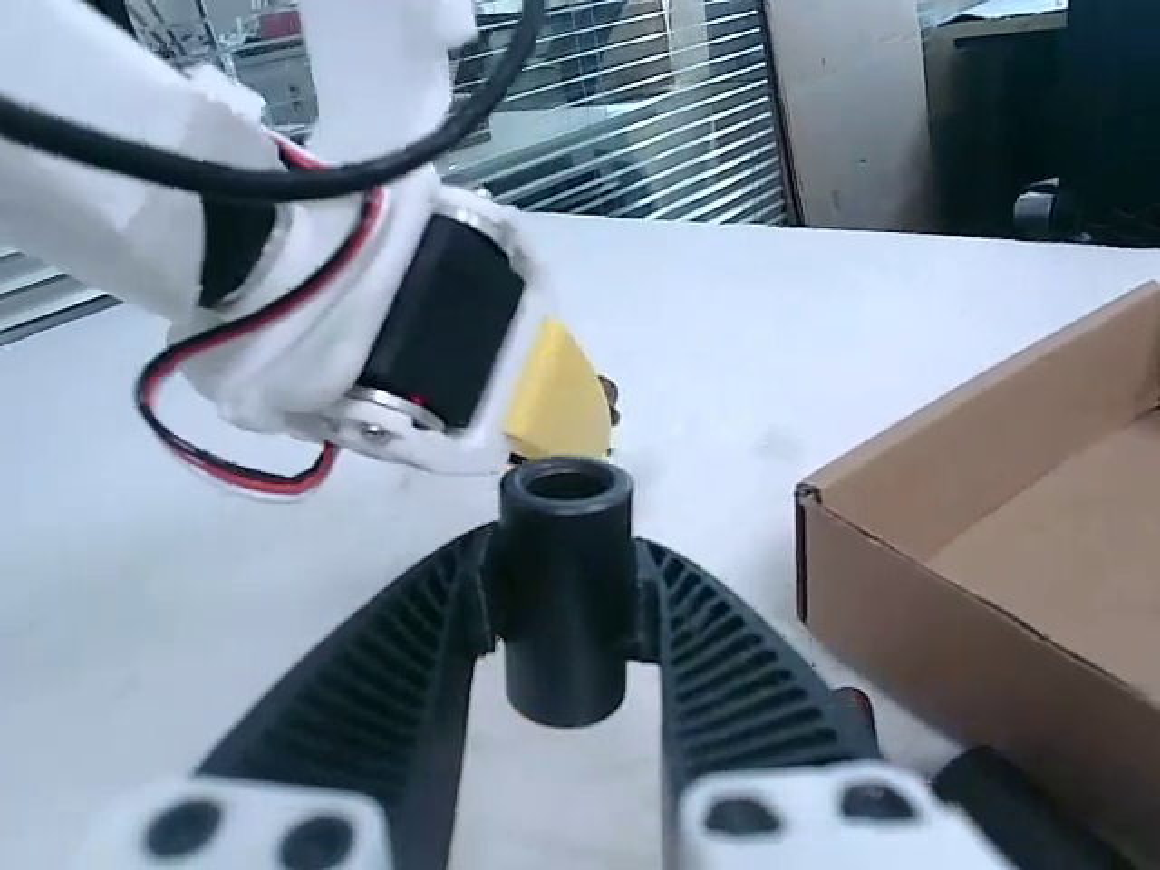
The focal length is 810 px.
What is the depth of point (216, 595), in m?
0.255
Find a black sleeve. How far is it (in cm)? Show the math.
Pixel: (564, 608)
Endpoints: (562, 457), (562, 727)
Size in pixels = 727 - 457 = 270 px
Physical size: about 4.3 cm
Distance = focal length * physical size / size in pixels = 810 * 4.3 / 270 = 12.9 cm
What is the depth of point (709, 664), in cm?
9.9
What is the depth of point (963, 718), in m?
0.173
